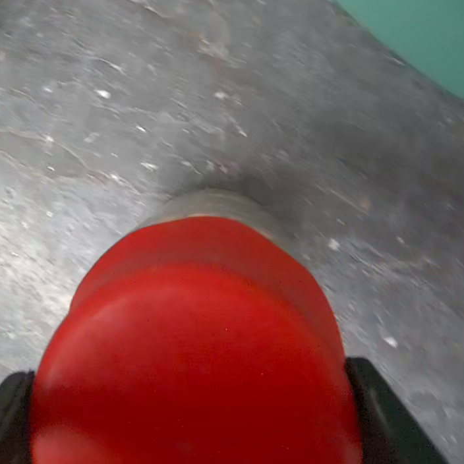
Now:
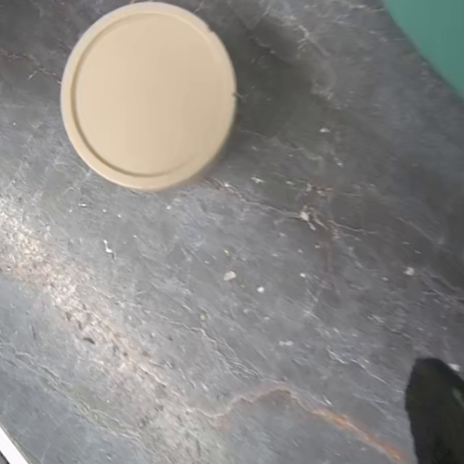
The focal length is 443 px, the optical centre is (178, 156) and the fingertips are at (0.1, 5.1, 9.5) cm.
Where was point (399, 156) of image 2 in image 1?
[309, 114]
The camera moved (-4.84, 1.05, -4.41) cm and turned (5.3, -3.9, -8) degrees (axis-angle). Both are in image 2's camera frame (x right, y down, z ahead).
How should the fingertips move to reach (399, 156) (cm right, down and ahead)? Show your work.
Same point in image 1: (309, 114)
Lens distortion: small
With the camera's turn undone = (309, 114) rotated by (-5.3, 3.9, 8) degrees = (344, 176)
Parallax in x = 344 − 399 = -55 px
Pixels from centre = 344 − 178 = 166 px
Depth = (focal length × move right − pixels from centre × move ahead) ÷ parallax = (443 × (-4.84) − 166 × (-4.41)) ÷ (-55) = (-2144.12 − (-732.06)) ÷ (-55) = -1412.06 ÷ (-55) = 25.7 cm
Right of the camera = (x − centre x) × depth ÷ focal length = (399 − 178) × 25.7 ÷ 443 = 12.8 cm
Down from the camera = (y − centre y) × depth ÷ focal length = (156 − 156) × 25.7 ÷ 443 = 0.0 cm
From the fingertips = (right, down, depth) − fingertips = (12.8, 0.0, 25.7) − (0.1, 5.1, 9.5) = (12.7, -5.1, 16.2) cm
If I closed now, would that point be between the fingertips? no
